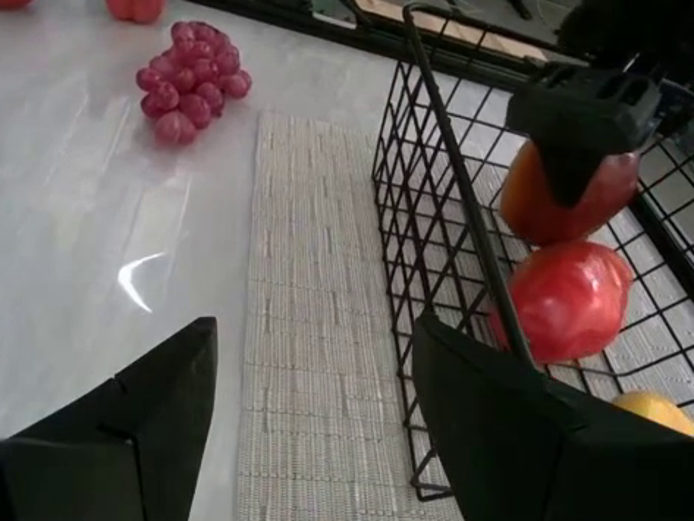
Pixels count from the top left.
Which side edge of the frame is the yellow lemon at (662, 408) farthest from: right or left?
left
If I flick the red fruit at (568, 285) sideways toward whichever left-or-right border of the image is farthest, does it go left or right?
left
